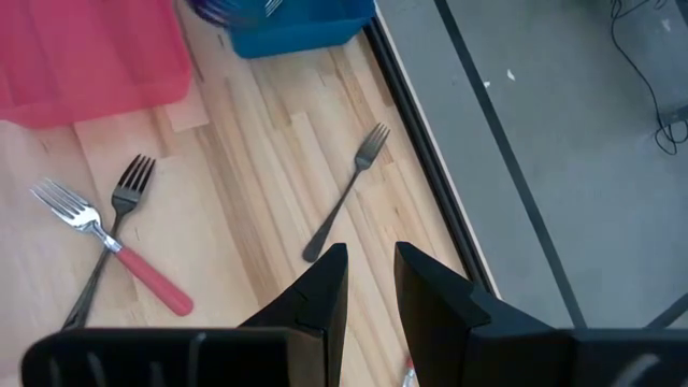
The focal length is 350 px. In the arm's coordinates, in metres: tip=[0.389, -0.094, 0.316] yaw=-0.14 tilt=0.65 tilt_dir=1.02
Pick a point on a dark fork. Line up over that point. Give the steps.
Dark fork: pixel (344, 196)
Where the gripper would land: (270, 270)
Error right in the picture ≈ 0.090 m
Error up in the picture ≈ 0.094 m
Picture right, in the arm's axes = (cos(yaw), sin(yaw)) = (cos(-0.14), sin(-0.14)) = (0.990, -0.140)
Picture up, in the arm's axes = (-sin(yaw), cos(yaw)) = (0.140, 0.990)
Move = error right * picture right + error up * picture up = 0.090 * (0.990, -0.140) + 0.094 * (0.140, 0.990) = (0.102, 0.080) m
Target = tip + move = (0.389, -0.094) + (0.102, 0.080) = (0.491, -0.014) m
Distance to move = sqrt(0.102^2 + 0.080^2) = 0.130 m
Lined up already (within 0.02 m)? 0.130 >= 0.02, so no
